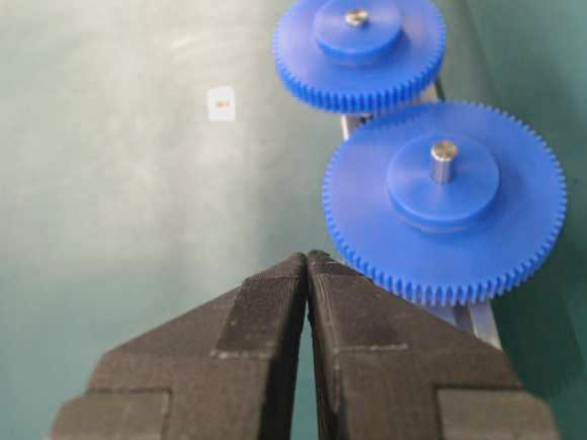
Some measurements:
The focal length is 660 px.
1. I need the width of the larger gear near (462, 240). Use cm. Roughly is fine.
It measures about 12 centimetres.
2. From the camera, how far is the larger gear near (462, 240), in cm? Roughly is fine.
Depth: 32 centimetres.
